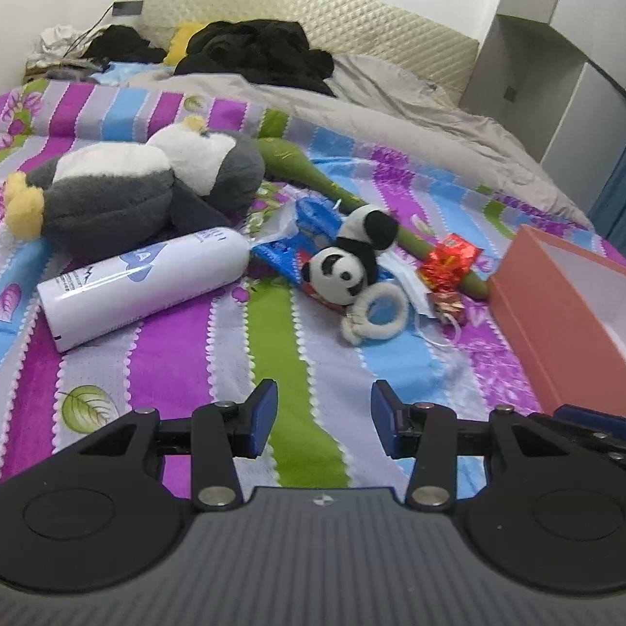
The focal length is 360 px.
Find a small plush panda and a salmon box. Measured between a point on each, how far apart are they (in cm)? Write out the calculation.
Small plush panda: at (343, 269), depth: about 32.0 cm
Salmon box: at (596, 339), depth: about 26.9 cm
Difference in the image plane: about 24.7 cm
Depth difference = 32.0 - 26.9 = 5.1 cm
Straight-line distance = sqrt(difference in the image plane^2 + depth difference^2) = sqrt(24.7^2 + 5.1^2) = 25.2 cm
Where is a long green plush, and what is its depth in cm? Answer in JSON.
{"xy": [283, 158], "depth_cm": 54.0}
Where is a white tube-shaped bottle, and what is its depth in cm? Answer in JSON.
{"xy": [87, 302], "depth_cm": 23.6}
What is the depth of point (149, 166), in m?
0.320
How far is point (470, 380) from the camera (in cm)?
33.4
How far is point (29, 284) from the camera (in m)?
0.269
